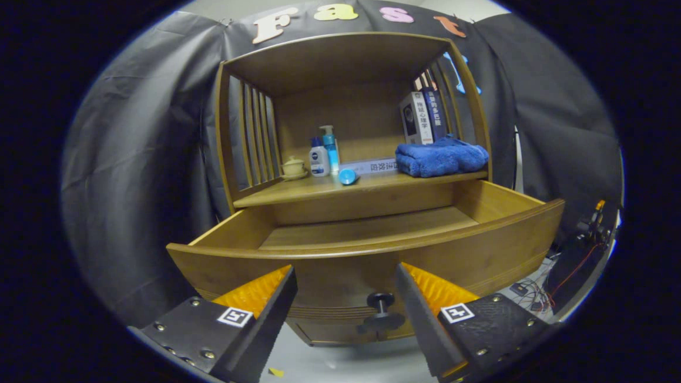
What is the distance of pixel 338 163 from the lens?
0.60m

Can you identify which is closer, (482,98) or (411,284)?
(411,284)

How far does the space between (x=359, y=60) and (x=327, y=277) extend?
1.853 feet

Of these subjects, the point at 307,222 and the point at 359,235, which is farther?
the point at 307,222

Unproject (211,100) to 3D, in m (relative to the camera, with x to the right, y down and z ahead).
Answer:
(-0.567, -0.457, 0.604)

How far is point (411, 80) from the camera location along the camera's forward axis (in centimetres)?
55.7

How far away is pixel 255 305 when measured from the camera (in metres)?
0.08

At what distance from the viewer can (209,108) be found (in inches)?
24.08

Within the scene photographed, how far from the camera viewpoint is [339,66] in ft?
1.44

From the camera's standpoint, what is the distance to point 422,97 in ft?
1.44

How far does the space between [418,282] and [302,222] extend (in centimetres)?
41.0

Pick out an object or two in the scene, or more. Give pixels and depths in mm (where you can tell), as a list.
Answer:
- small blue tube (348,177): 344 mm
- blue towel (441,157): 300 mm
- drawer knob (381,306)

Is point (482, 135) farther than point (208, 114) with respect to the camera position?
No

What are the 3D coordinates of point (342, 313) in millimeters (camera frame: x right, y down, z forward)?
(1, 138, 153)

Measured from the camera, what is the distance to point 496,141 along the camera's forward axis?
658mm

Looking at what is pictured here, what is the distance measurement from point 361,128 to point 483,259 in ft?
1.94

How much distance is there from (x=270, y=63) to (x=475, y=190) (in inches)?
23.19

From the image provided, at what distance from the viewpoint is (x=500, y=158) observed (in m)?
0.67
